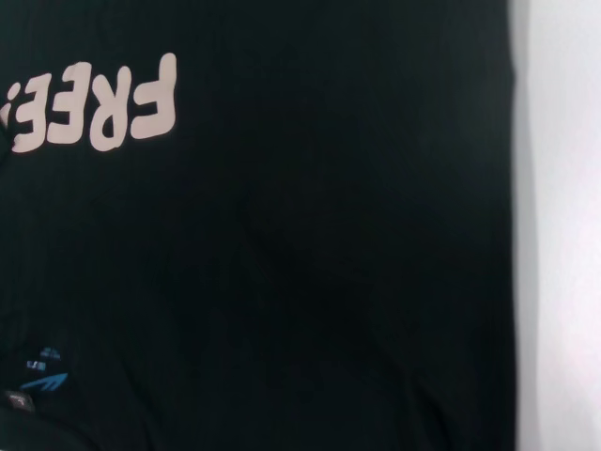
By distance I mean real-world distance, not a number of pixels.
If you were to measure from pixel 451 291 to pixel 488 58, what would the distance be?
0.319ft

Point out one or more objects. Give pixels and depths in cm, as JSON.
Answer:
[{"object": "lettering", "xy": [101, 105], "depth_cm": 35.8}, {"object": "label", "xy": [41, 367], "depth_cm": 33.5}, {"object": "shirt", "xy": [311, 282], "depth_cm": 25.7}]

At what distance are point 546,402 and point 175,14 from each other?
0.929 ft

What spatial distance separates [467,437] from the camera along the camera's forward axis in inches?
8.36

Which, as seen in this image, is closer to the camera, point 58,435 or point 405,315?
point 405,315

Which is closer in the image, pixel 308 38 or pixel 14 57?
pixel 308 38

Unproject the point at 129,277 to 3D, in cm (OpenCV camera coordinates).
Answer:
(-9.8, 2.8, 31.6)

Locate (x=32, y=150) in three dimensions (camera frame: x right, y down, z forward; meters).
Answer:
(-0.184, -0.051, 0.387)

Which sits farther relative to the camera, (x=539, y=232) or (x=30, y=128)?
(x=30, y=128)

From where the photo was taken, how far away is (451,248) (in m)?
0.229

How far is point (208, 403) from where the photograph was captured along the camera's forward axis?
10.71 inches

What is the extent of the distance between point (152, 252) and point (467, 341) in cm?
17.5

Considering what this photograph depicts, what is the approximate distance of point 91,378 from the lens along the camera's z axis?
31.3 cm

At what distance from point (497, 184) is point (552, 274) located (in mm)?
40

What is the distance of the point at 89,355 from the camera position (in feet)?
1.043

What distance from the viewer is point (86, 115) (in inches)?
14.30

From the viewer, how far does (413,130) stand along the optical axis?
247mm

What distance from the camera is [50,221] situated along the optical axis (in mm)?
361
